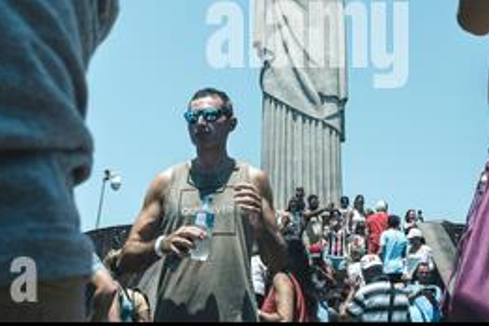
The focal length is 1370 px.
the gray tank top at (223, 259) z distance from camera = 189.6 inches.
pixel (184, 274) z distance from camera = 189.1 inches.
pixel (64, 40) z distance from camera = 96.7 inches.
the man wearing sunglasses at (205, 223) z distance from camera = 192.1 inches.
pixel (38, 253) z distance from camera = 93.8 inches.
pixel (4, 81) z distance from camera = 93.7 inches.
